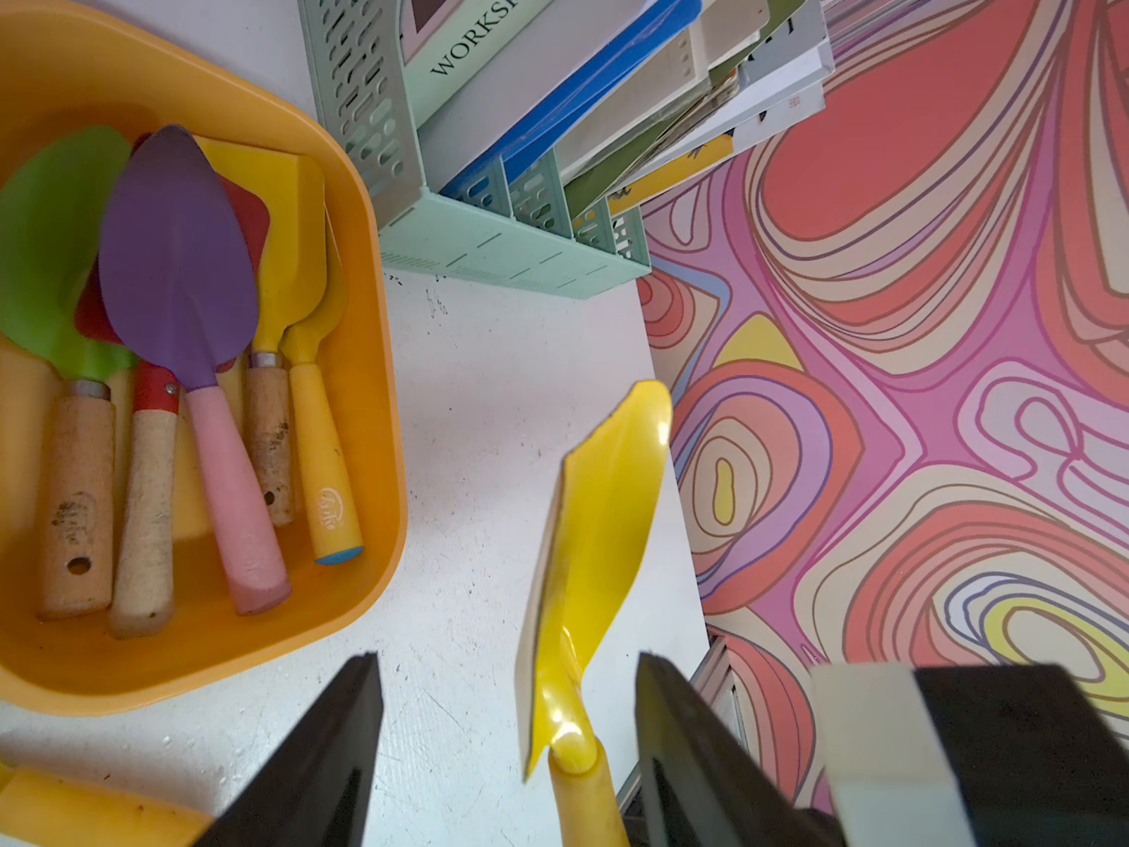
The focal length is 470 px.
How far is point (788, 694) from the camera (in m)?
0.685
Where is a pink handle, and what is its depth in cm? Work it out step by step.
Location: (245, 536)
Edge pixels: (205, 387), (265, 610)
Size in the image = sqrt((265 - 205)^2 + (610 - 387)^2) = 231 px
Actual size: about 10.1 cm
Distance = focal length * actual size / size in the image = 470 * 10.1 / 231 = 20.5 cm
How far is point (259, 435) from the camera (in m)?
0.245
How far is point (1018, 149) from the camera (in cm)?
49.4
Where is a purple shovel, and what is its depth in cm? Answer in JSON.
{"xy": [180, 289], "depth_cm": 21.9}
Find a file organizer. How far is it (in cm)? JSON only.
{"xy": [495, 233], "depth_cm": 33.9}
